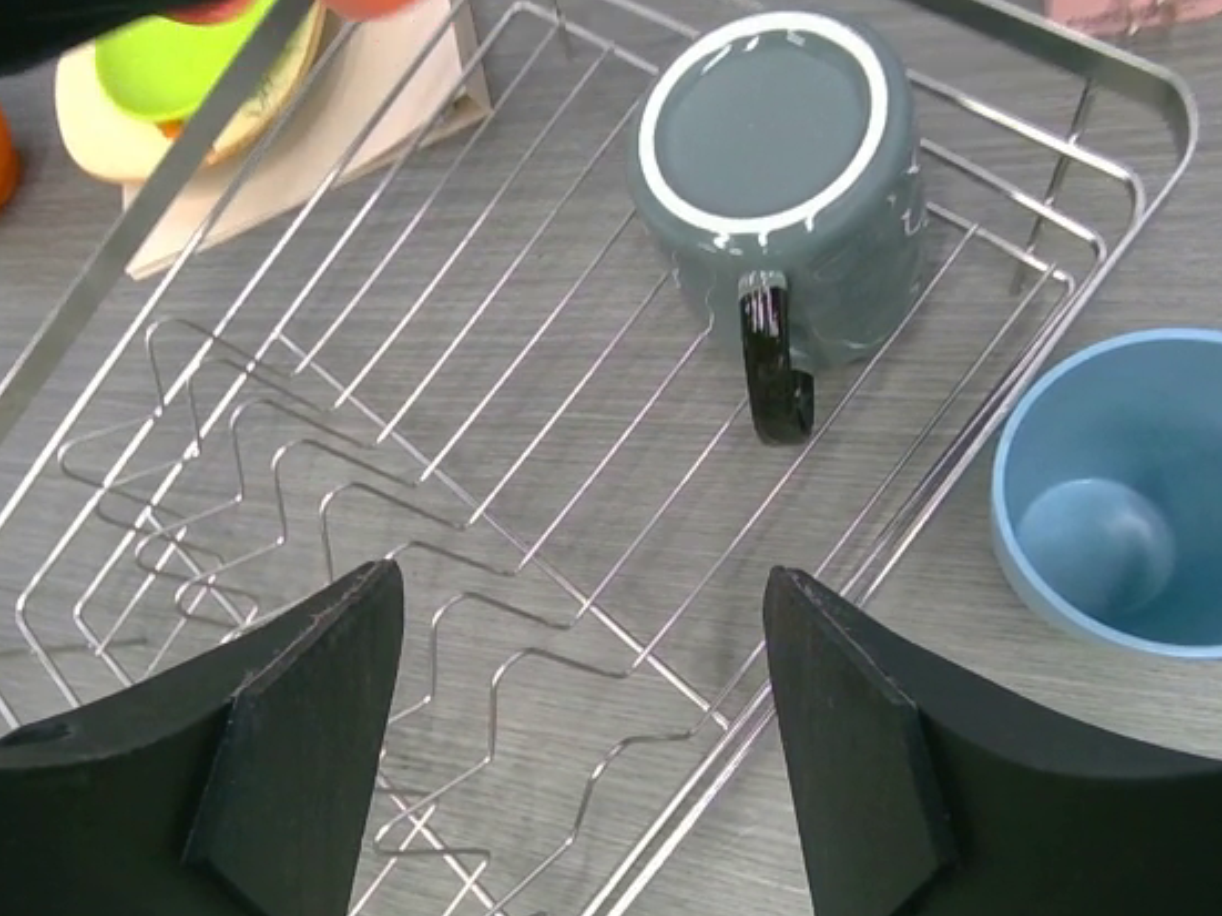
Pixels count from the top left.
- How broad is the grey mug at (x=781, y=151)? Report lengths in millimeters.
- 75 mm
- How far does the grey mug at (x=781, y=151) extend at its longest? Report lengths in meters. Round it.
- 0.12 m
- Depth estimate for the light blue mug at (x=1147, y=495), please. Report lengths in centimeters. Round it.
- 29 cm
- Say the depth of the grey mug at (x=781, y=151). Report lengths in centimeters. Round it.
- 24 cm
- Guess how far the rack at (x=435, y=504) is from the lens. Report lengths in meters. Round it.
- 0.39 m
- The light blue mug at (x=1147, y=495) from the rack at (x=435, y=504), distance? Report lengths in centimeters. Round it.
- 27 cm
